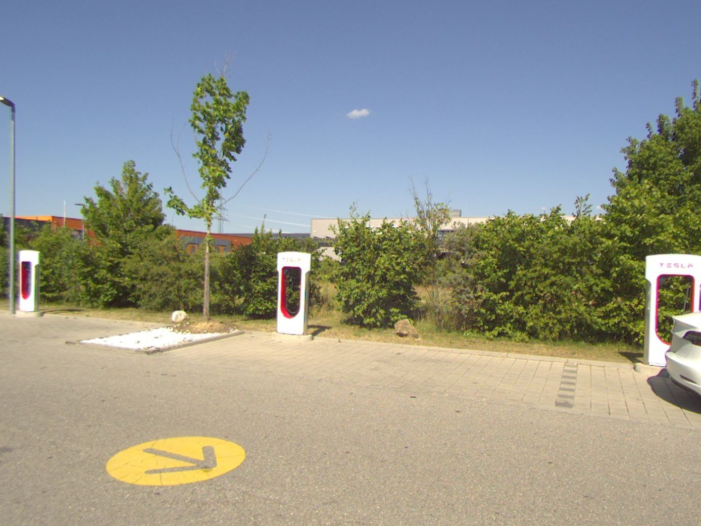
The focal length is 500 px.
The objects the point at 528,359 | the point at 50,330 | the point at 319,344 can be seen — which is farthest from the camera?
the point at 50,330

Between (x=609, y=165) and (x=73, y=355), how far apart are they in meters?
12.4

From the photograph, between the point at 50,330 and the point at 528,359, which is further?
the point at 50,330

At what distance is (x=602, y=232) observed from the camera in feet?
34.1

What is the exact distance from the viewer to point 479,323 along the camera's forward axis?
37.1ft

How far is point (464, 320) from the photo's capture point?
12.1 m

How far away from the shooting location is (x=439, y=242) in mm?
11537

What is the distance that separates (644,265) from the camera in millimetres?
7867

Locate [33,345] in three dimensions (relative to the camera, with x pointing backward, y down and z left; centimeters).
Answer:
(-914, 147, 585)

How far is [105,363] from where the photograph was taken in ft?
25.1

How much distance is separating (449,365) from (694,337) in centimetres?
334

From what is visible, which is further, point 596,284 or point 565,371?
point 596,284

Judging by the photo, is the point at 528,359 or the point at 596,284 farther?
the point at 596,284

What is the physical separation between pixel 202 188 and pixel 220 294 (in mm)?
3646

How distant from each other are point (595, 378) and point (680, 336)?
5.21ft

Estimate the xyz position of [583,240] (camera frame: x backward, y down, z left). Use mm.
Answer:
(-9840, -425, -4601)

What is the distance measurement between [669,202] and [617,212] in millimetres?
2891

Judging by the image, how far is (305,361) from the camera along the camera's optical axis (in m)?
8.06

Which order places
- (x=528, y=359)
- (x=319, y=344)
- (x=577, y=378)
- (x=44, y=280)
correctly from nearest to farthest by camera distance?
(x=577, y=378) < (x=528, y=359) < (x=319, y=344) < (x=44, y=280)

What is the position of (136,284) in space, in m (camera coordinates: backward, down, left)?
(-16.23, 0.69, 6.99)

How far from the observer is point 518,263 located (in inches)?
419

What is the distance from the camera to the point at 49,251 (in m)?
18.5

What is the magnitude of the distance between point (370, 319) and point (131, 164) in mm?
15244
